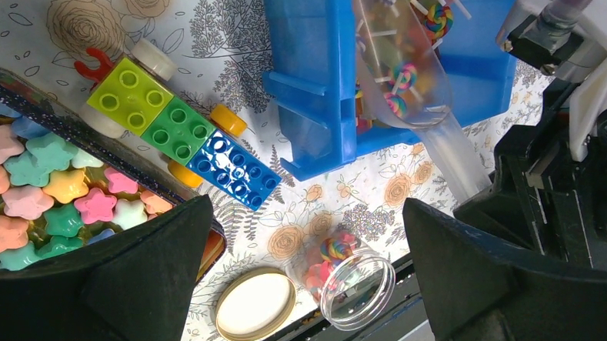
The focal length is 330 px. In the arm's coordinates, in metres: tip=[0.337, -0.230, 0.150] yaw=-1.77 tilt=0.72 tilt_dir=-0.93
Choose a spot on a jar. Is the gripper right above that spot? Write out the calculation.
Jar: pixel (345, 273)
Going straight down, the gripper lands at: (240, 151)
Error right in the image ≈ 0.099 m
Error up in the image ≈ -0.144 m
Image right, in the arm's axes = (cos(yaw), sin(yaw)) = (cos(-1.77), sin(-1.77)) = (-0.198, -0.980)
Image up, in the arm's axes = (-sin(yaw), cos(yaw)) = (0.980, -0.198)
Move = error right × image right + error up × image up = 0.099 × (-0.198, -0.980) + (-0.144) × (0.980, -0.198) = (-0.161, -0.069) m
Target = tip + move = (0.337, -0.230) + (-0.161, -0.069) = (0.176, -0.299) m
Length of the move = √((-0.161)² + (-0.069)²) = 0.175 m
Lined up (within 0.02 m)? 0.175 ≥ 0.02, so no
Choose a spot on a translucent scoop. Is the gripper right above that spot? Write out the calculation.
Translucent scoop: pixel (401, 75)
Going straight down, the gripper lands at: (240, 151)
Error right in the image ≈ 0.107 m
Error up in the image ≈ 0.047 m
Image right, in the arm's axes = (cos(yaw), sin(yaw)) = (cos(-1.77), sin(-1.77)) = (-0.198, -0.980)
Image up, in the arm's axes = (-sin(yaw), cos(yaw)) = (0.980, -0.198)
Move = error right × image right + error up × image up = 0.107 × (-0.198, -0.980) + 0.047 × (0.980, -0.198) = (0.025, -0.114) m
Target = tip + move = (0.337, -0.230) + (0.025, -0.114) = (0.362, -0.344) m
Length of the move = √(0.025² + (-0.114)²) = 0.117 m
Lined up (within 0.02 m)? 0.117 ≥ 0.02, so no
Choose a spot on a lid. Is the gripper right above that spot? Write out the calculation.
Lid: pixel (256, 302)
Going straight down, the gripper lands at: (240, 151)
Error right in the image ≈ 0.022 m
Error up in the image ≈ -0.182 m
Image right, in the arm's axes = (cos(yaw), sin(yaw)) = (cos(-1.77), sin(-1.77)) = (-0.198, -0.980)
Image up, in the arm's axes = (-sin(yaw), cos(yaw)) = (0.980, -0.198)
Move = error right × image right + error up × image up = 0.022 × (-0.198, -0.980) + (-0.182) × (0.980, -0.198) = (-0.183, 0.014) m
Target = tip + move = (0.337, -0.230) + (-0.183, 0.014) = (0.154, -0.216) m
Length of the move = √((-0.183)² + 0.014²) = 0.184 m
Lined up (within 0.02 m)? 0.184 ≥ 0.02, so no
